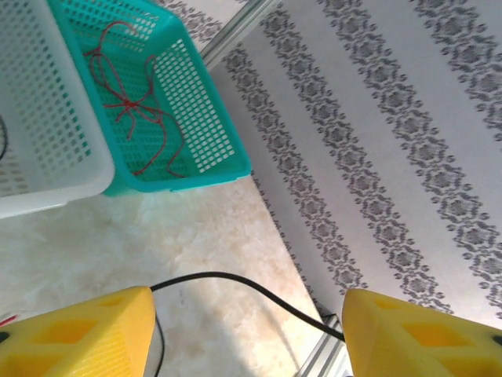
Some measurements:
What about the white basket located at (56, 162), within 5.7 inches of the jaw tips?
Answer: nope
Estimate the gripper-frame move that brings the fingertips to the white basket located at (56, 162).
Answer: left by 8.6 inches / down by 2.1 inches / forward by 10.1 inches
